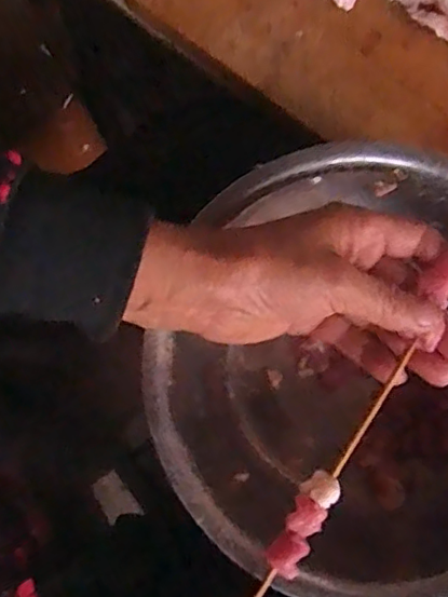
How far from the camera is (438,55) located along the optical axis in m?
0.387

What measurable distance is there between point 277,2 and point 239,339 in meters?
0.234

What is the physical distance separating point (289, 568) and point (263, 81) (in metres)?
0.278

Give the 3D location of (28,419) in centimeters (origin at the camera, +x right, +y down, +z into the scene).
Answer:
(-11.0, 6.7, 36.4)

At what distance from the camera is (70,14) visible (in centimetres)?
66.0

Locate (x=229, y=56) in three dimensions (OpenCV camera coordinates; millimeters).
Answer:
(3, -154, 394)

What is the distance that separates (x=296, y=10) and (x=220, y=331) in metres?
0.232

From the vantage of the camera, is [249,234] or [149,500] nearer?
[249,234]

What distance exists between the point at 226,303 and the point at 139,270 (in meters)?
0.041

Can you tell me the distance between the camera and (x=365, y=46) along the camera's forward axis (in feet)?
1.292

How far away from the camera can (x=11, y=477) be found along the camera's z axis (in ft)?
1.124

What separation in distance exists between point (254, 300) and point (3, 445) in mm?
167

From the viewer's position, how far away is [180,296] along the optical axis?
278 mm

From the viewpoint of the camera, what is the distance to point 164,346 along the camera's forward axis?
32.5 cm

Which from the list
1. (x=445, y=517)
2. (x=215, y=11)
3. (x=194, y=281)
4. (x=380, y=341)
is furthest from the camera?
(x=215, y=11)

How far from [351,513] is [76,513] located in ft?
0.515

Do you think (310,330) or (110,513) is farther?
(110,513)

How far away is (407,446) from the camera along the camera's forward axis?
1.258ft

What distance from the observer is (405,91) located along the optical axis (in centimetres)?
39.0

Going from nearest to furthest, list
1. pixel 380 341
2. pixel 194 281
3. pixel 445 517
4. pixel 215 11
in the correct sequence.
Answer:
pixel 194 281
pixel 380 341
pixel 445 517
pixel 215 11

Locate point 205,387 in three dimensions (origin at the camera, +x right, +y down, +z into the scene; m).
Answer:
(-0.011, 0.052, 0.383)

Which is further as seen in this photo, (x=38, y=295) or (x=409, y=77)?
(x=409, y=77)

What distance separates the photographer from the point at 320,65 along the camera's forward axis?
1.297 ft
